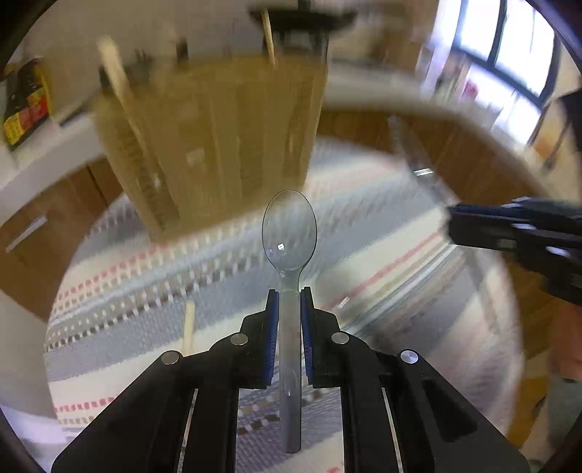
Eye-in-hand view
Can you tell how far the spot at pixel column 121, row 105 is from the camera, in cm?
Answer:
8.3 centimeters
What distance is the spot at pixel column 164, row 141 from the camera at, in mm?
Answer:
120 millimeters
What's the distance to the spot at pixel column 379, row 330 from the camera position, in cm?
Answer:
16.8 centimeters
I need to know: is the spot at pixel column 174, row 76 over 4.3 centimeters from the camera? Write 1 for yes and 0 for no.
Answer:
1
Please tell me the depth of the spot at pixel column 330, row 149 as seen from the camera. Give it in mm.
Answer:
313 millimeters
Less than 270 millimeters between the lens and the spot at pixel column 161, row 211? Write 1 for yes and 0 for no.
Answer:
1
